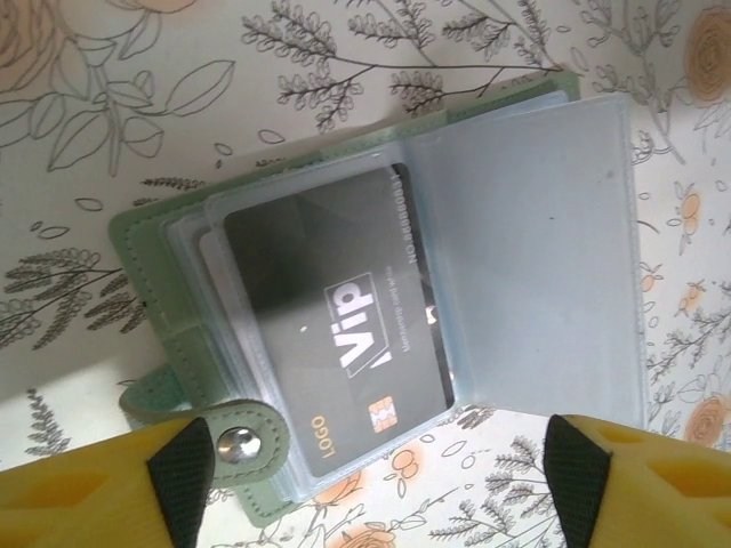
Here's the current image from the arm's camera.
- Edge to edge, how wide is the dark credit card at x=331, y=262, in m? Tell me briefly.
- The true width of the dark credit card at x=331, y=262 is 0.054 m.
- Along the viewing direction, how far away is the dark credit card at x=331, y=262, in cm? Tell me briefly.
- The dark credit card at x=331, y=262 has a depth from the camera of 12.7 cm.
